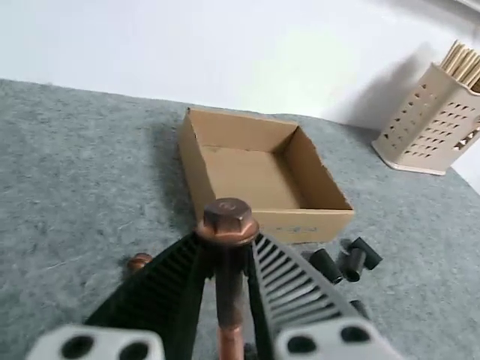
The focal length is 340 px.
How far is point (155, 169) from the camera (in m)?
0.363
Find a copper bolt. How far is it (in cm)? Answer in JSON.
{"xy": [227, 217], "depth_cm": 11.3}
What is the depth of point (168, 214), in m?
0.325
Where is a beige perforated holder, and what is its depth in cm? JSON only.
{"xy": [442, 112], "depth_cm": 48.9}
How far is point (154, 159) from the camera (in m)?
0.374
